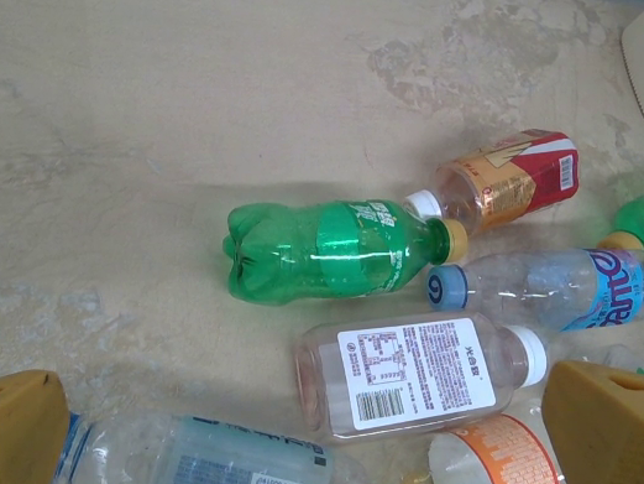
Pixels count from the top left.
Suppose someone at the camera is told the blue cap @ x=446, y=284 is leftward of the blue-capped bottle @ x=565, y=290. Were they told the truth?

Yes.

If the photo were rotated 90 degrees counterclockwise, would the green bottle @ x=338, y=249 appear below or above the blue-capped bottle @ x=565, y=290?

Below.

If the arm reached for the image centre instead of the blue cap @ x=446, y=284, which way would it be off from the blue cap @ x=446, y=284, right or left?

Left.

